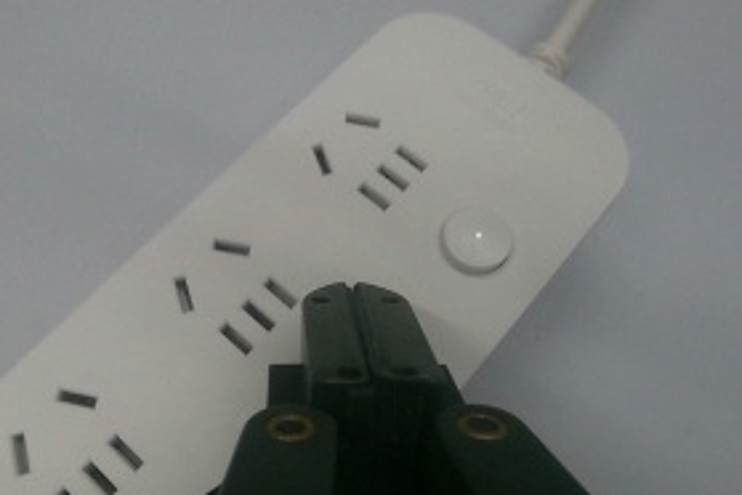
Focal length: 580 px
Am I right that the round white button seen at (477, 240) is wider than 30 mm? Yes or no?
No.
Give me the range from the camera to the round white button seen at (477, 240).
It's roughly 4.6 in from the lens.
